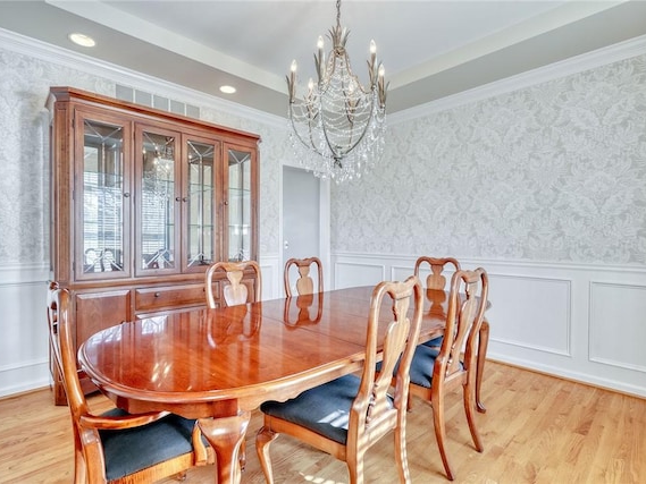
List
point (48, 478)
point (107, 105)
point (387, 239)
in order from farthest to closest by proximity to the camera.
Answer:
1. point (387, 239)
2. point (107, 105)
3. point (48, 478)

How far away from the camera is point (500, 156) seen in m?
3.34

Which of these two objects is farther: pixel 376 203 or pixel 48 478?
pixel 376 203

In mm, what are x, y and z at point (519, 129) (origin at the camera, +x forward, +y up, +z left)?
(3225, 1021, -1778)

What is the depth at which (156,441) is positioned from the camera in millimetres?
1158

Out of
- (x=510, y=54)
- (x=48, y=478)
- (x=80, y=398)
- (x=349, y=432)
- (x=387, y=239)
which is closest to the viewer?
(x=80, y=398)

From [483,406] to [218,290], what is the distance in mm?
2197

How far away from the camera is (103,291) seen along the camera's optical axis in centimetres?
239

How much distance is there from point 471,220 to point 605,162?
111 centimetres

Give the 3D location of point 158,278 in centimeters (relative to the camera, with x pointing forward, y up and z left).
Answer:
(266, -28, 128)

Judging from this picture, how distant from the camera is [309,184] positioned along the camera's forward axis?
495 centimetres

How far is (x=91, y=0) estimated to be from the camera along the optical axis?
225cm

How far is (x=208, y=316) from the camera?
5.89ft

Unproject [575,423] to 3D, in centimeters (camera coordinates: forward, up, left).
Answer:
(223, -114, -157)

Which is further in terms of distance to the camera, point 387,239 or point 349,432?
point 387,239

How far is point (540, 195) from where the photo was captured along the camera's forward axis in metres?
3.11

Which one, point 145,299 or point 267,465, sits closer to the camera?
point 267,465

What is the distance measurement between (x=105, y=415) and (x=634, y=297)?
342 cm

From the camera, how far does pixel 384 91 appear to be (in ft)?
7.30

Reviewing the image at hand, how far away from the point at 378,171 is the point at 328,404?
3.35 meters

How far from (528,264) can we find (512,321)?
1.80ft

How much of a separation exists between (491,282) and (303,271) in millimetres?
1950

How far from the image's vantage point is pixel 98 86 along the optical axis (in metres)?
2.81
